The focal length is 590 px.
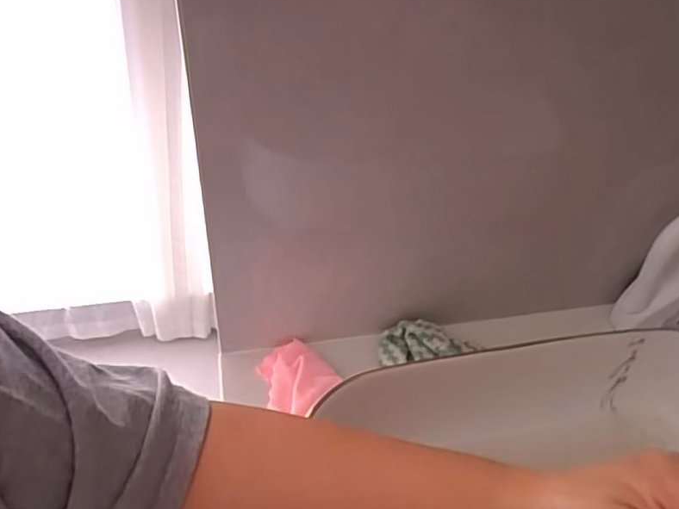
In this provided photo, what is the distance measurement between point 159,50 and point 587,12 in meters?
1.035

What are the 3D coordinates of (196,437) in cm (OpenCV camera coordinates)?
(-7.8, 10.0, 33.2)

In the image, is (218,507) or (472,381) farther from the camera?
(472,381)

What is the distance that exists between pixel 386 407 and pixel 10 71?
1284 mm

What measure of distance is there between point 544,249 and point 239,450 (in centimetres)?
37.5

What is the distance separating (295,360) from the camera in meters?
0.584

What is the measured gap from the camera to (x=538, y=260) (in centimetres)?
58.2

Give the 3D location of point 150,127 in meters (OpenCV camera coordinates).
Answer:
(-0.443, -0.302, 1.395)

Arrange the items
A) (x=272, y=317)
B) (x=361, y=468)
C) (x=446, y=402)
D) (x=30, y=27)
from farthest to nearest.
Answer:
(x=30, y=27) > (x=272, y=317) > (x=446, y=402) > (x=361, y=468)

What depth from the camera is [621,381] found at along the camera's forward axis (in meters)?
0.511

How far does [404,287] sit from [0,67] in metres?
1.180

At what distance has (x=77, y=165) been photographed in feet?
4.888

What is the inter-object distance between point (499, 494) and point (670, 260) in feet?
1.233

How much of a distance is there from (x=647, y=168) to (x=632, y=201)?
0.121 ft

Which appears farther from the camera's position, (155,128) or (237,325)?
(155,128)

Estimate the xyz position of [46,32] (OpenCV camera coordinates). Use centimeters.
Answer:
(-63.0, -48.2, 127.5)

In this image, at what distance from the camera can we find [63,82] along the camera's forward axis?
1.363m

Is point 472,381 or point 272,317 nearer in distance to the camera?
point 472,381

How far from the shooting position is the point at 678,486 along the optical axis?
0.830ft

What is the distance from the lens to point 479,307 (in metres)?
0.619

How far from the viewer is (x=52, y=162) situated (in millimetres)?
1480

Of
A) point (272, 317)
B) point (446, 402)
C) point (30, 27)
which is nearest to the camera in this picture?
point (446, 402)

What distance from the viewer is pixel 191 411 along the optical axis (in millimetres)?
340
